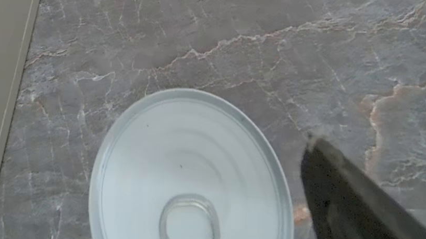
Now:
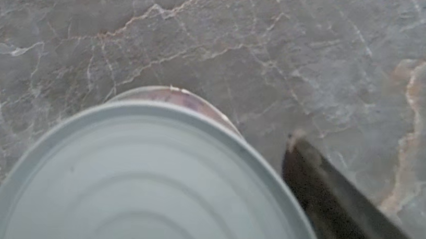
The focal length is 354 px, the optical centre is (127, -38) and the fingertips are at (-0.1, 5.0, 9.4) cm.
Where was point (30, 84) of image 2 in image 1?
[105, 100]
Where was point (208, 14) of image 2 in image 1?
[229, 57]
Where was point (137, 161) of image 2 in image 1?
[183, 121]
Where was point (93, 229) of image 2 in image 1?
[159, 157]
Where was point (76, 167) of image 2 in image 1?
[150, 124]
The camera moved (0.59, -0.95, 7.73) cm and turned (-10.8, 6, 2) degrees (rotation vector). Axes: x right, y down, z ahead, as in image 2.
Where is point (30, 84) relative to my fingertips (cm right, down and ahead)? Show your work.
Match in image 1: (105, 100)
Lens distortion: small, but non-square pixels can throw off triangulation
Depth: about 14.8 cm
Right of the camera: about -4.1 cm
Down from the camera: about 4.8 cm
From the fingertips = (right, down, depth) - fingertips = (-4.1, 4.8, 14.8) - (-0.1, 5.0, 9.4) = (-4.0, -0.2, 5.4) cm
Is that point where the fingertips would close? no
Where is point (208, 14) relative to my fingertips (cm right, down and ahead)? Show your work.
Match in image 1: (229, 57)
Lens distortion: small, but non-square pixels can throw off triangulation
Depth: about 14.5 cm
Right of the camera = (x - centre x) * depth / focal length = (208 - 127) * 14.5 / 354 = 3.3 cm
Down from the camera = (y - centre y) * depth / focal length = (14 - (-38)) * 14.5 / 354 = 2.1 cm
From the fingertips = (right, down, depth) - fingertips = (3.3, 2.1, 14.5) - (-0.1, 5.0, 9.4) = (3.4, -2.9, 5.1) cm
Is that point where the fingertips would close? no
